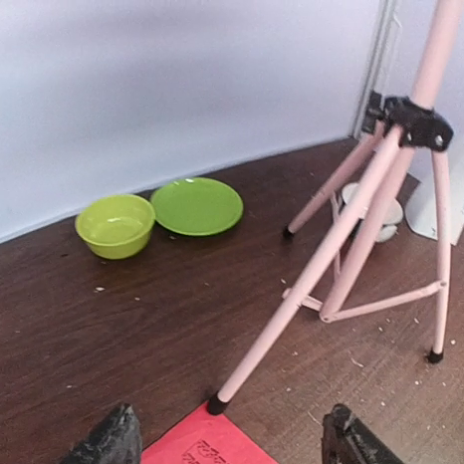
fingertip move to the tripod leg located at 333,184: right 11.5 centimeters, then up 0.4 centimeters, then forward 29.9 centimeters
